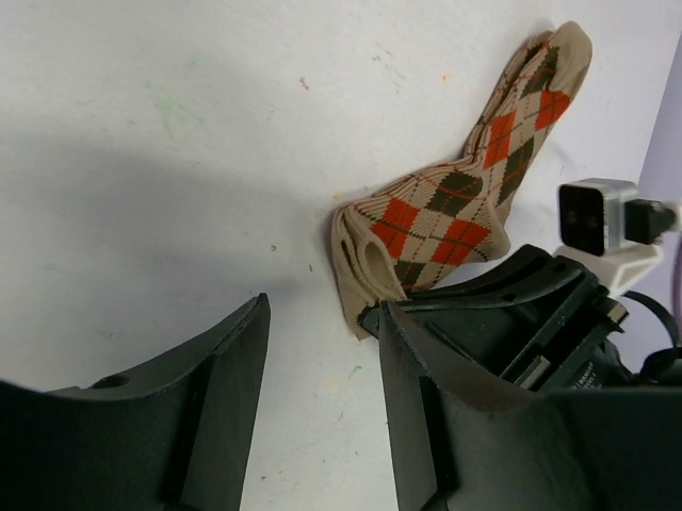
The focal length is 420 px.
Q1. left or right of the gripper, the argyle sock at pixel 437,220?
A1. Right.

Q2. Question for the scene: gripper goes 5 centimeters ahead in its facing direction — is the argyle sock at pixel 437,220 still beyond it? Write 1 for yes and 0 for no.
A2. 1

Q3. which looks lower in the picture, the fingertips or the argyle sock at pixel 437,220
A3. The fingertips.

